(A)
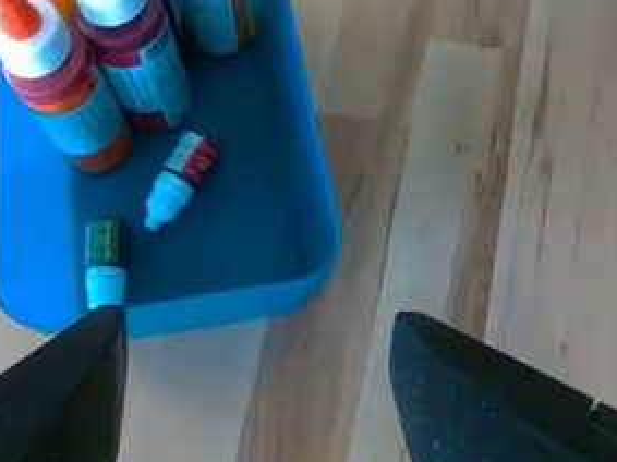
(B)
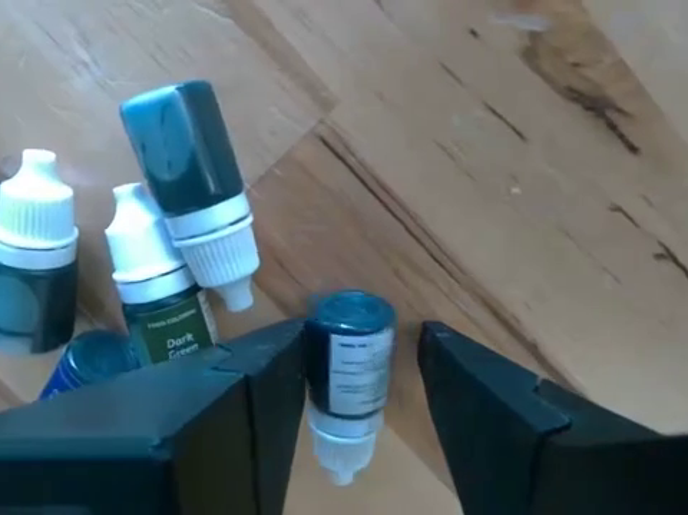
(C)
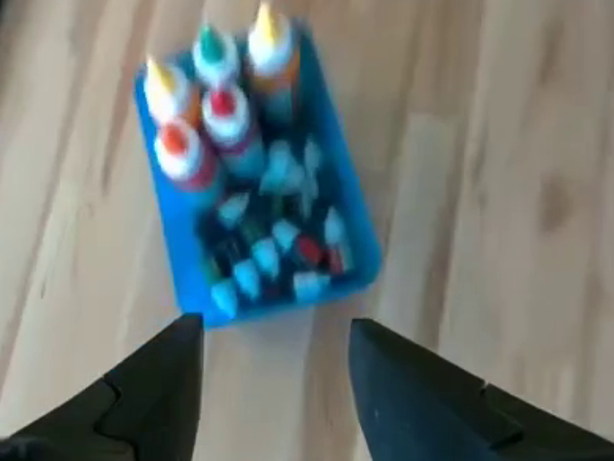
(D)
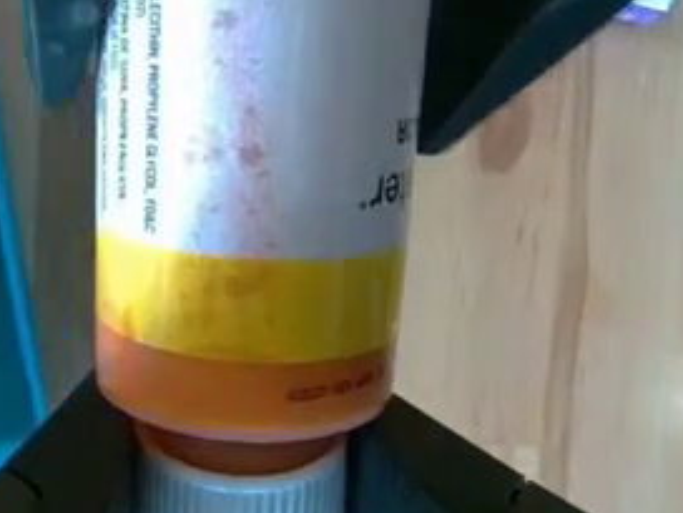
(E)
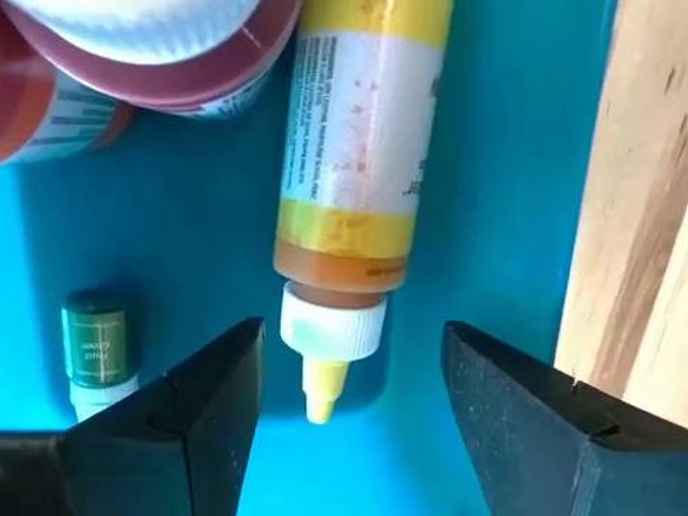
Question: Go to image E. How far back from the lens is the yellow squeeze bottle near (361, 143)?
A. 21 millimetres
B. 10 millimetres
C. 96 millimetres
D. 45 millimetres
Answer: C

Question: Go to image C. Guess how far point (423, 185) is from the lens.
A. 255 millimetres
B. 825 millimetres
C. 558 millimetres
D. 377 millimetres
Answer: D

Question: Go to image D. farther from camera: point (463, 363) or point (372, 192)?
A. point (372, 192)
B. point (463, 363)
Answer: B

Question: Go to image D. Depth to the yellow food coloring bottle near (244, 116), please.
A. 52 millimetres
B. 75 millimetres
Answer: B

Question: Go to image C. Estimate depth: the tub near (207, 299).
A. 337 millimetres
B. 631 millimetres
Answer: A

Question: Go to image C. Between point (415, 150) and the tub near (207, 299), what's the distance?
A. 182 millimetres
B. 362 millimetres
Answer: A

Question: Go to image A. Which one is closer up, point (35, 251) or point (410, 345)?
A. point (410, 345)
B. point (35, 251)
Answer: A

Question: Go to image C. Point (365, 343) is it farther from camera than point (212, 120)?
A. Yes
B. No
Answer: B

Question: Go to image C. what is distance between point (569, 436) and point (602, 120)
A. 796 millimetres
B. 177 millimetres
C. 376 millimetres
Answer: C

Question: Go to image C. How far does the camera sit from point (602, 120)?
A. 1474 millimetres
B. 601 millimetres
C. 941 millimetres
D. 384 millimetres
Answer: D

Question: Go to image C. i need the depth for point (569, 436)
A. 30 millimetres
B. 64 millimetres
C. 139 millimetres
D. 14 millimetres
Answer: B

